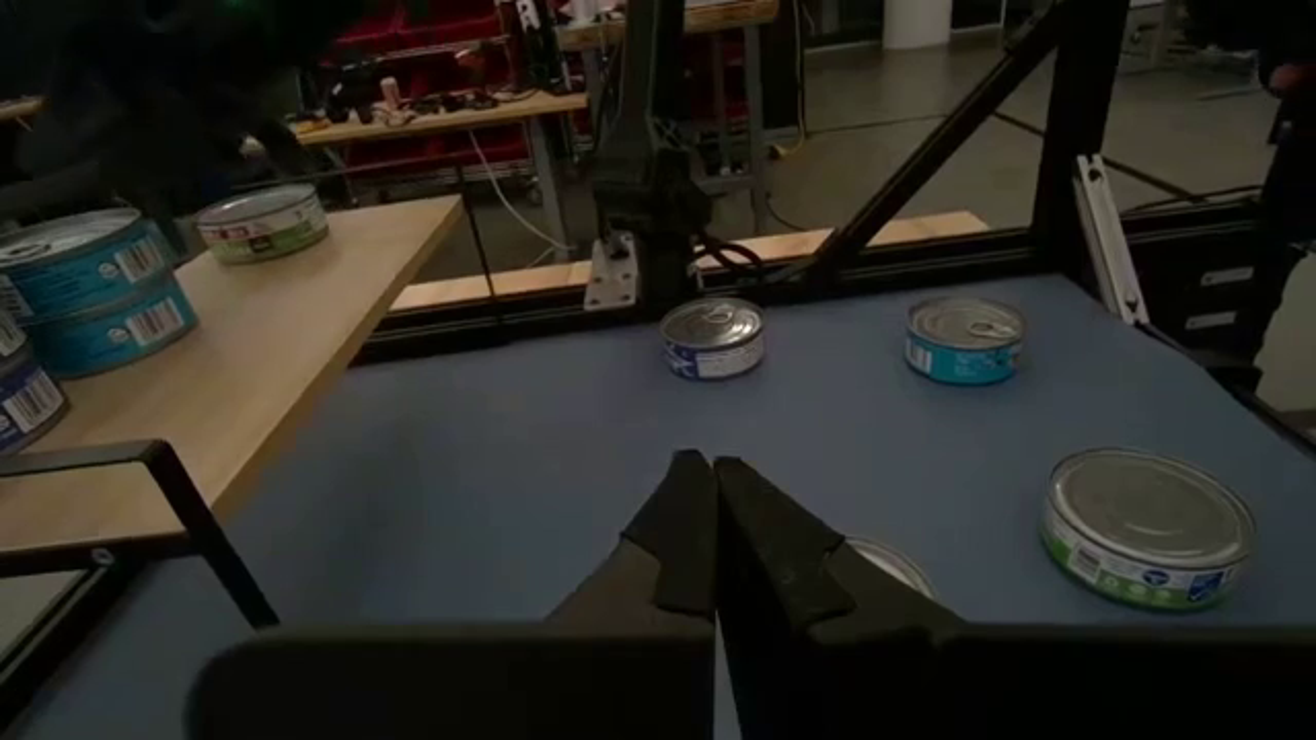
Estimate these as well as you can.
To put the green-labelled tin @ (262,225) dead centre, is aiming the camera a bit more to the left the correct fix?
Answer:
Yes
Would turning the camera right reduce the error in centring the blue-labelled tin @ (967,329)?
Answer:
Yes
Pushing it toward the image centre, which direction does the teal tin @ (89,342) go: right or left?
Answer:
Right
